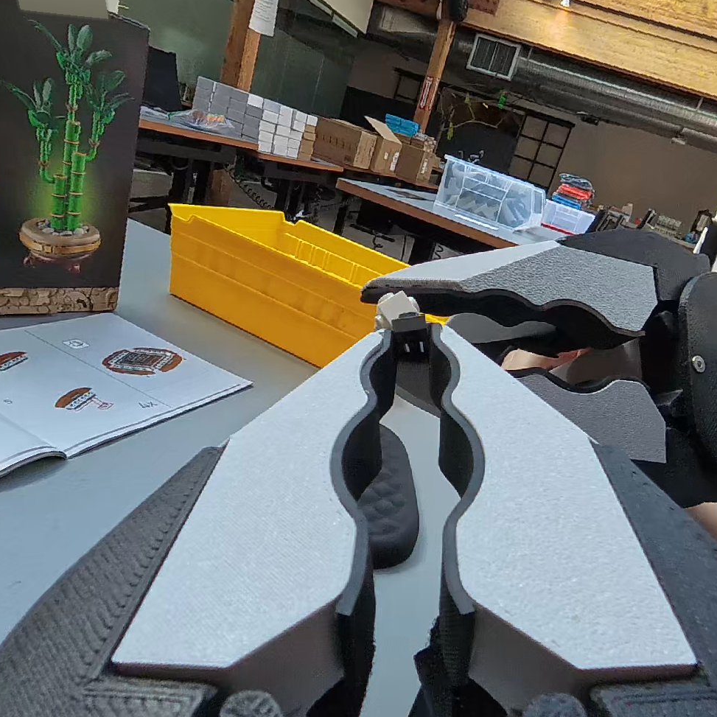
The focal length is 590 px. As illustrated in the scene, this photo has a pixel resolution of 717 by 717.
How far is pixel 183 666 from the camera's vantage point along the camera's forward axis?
0.214 ft

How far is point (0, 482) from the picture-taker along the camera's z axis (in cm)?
36.0

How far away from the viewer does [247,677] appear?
64 mm

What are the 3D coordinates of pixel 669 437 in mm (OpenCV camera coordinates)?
(100, 26, 178)

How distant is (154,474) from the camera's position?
1.321 ft

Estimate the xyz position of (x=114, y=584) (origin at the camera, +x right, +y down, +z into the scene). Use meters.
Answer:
(-0.029, 0.028, 0.075)

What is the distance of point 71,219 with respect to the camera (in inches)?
22.37

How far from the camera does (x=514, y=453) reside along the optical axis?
0.091 meters

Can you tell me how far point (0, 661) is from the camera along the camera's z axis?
6.8 cm

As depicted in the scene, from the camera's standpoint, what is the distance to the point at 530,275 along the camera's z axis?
0.170 metres

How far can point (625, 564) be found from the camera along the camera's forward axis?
71 millimetres

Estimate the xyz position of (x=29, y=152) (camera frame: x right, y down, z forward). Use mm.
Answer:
(-261, -164, 523)
